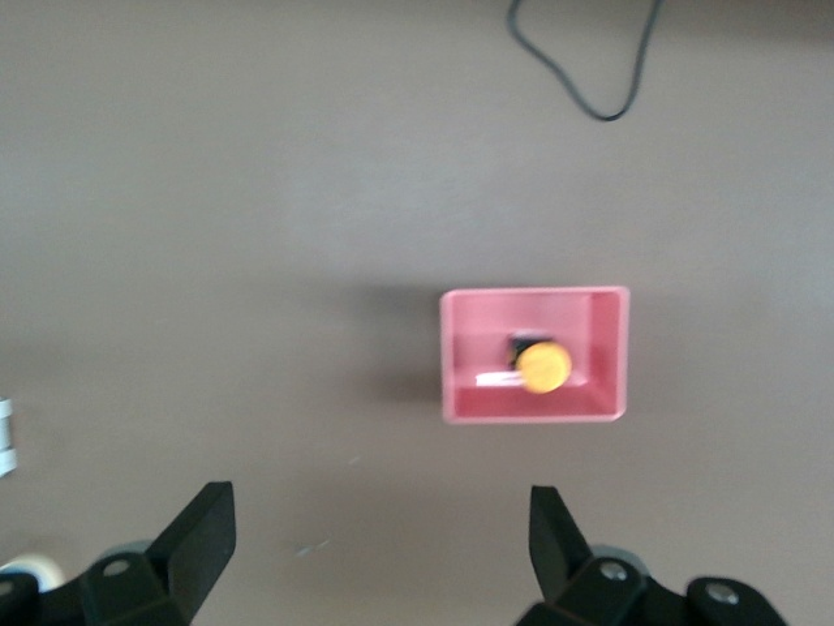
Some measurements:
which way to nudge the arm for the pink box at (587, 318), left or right Right
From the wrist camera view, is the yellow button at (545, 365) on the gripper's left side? No
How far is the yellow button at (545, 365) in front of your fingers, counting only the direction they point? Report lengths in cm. 23.3 centimeters
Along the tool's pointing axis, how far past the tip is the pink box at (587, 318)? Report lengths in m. 0.308 meters
